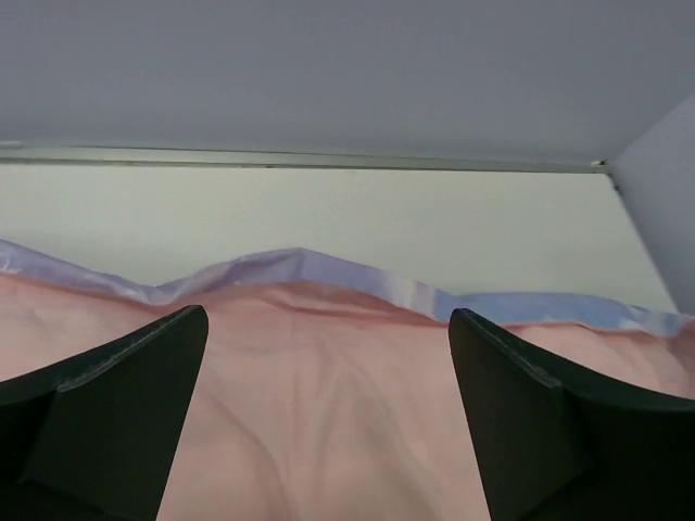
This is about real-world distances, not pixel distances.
From pixel 579,291 to pixel 495,192 it is 205 millimetres.
Looking through the camera, pixel 193,330 is about 140 millimetres away.
The estimated depth of pixel 495,192 from the camera is 714 millimetres.
